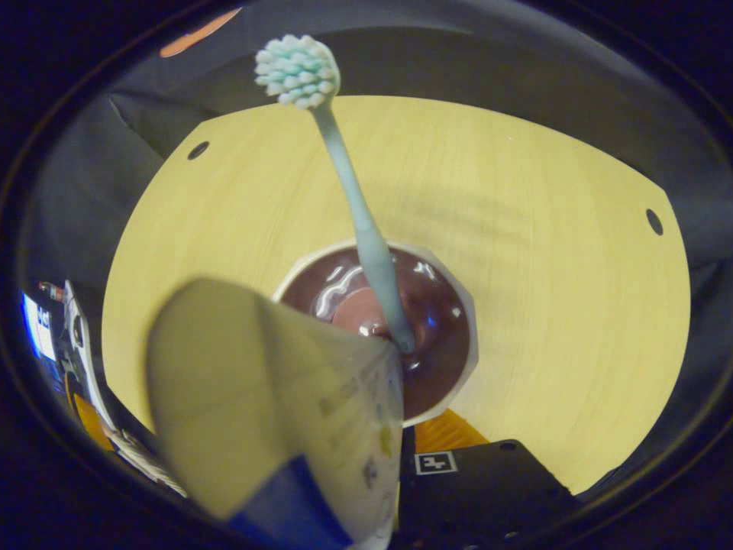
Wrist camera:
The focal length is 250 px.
front-most of the spot at 583,223, the spot at 504,155: The spot at 583,223
depth difference (the spot at 485,167 farther than the spot at 510,386): 7 cm
d(the spot at 315,237, the spot at 400,211): 9 cm
camera-to-spot at 400,211 distance: 25 cm
